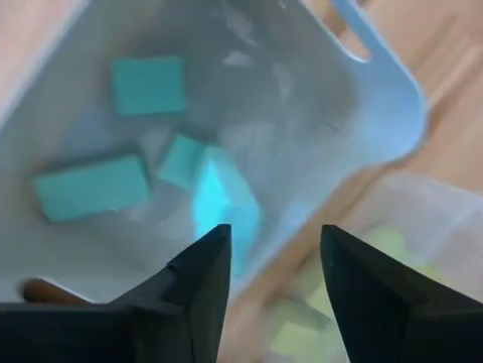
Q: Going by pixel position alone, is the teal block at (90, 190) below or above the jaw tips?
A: above
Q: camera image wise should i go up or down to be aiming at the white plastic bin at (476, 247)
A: down
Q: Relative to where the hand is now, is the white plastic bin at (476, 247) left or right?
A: right
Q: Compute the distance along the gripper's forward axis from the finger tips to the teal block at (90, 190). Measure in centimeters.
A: 8.0 cm
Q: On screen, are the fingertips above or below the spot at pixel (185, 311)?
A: above
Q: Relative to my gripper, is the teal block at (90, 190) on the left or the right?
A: left
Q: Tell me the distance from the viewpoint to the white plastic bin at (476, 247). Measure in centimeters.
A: 29.4 cm
